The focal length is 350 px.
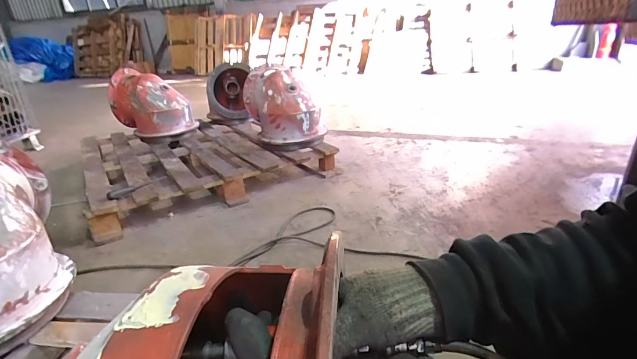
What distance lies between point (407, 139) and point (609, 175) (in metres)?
0.849

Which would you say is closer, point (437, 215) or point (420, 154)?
point (437, 215)

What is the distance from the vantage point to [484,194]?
4.313 feet

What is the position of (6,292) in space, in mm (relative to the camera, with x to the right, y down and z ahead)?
(-591, 214, 657)

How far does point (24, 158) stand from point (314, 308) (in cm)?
98.0

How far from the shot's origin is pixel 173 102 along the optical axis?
1869 mm

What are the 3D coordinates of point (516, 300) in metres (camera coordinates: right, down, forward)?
(0.165, 0.100, 0.290)

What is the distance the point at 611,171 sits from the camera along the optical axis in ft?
4.498

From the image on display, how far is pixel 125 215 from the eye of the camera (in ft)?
4.351

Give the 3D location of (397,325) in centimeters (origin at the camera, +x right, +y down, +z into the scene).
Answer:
(6.4, 11.9, 28.4)

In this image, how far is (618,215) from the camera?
301 millimetres

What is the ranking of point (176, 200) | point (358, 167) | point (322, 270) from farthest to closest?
point (358, 167) > point (176, 200) > point (322, 270)

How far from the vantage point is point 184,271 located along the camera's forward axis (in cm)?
31.3

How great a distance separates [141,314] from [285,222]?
1006 mm

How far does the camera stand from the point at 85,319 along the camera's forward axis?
741 millimetres

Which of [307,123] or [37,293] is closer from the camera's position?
[37,293]

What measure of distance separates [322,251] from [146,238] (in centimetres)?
60.2

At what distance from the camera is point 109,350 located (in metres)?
0.235

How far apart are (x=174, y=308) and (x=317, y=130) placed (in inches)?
52.79

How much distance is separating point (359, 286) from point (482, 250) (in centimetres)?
11.3

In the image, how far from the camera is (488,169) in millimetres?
1482

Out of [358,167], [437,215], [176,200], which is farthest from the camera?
[358,167]

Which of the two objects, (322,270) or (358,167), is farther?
(358,167)
